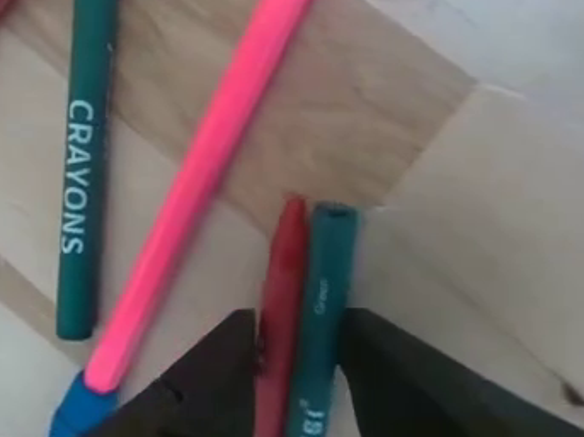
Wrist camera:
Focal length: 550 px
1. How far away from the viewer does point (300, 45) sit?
8.9 centimetres
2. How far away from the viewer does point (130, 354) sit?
9.9 centimetres
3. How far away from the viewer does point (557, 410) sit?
9.1 centimetres
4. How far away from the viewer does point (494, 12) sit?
8.4 centimetres
